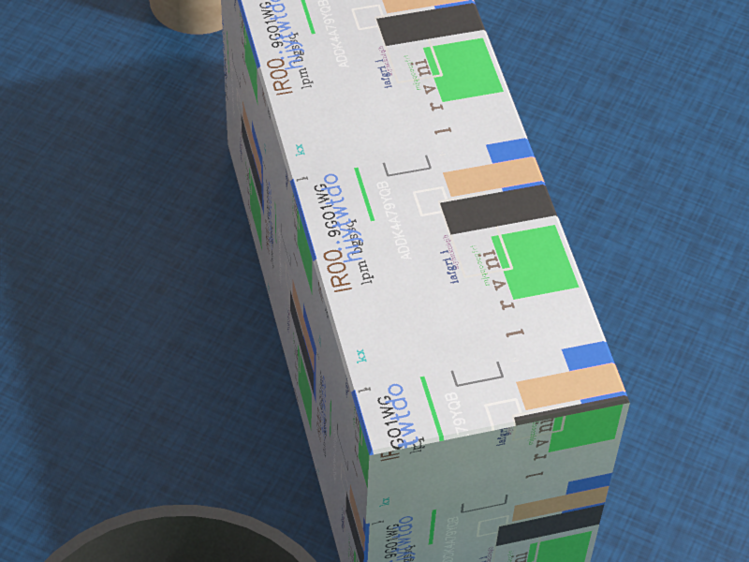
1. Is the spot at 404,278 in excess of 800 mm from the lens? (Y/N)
N
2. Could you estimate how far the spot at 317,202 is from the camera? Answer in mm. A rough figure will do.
497 mm
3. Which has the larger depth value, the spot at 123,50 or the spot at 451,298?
The spot at 123,50
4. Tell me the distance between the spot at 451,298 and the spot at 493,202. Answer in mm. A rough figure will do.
33 mm
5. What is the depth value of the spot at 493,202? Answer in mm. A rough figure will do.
499 mm
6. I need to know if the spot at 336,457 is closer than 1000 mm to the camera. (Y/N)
Y
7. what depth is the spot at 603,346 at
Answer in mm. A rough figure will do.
473 mm
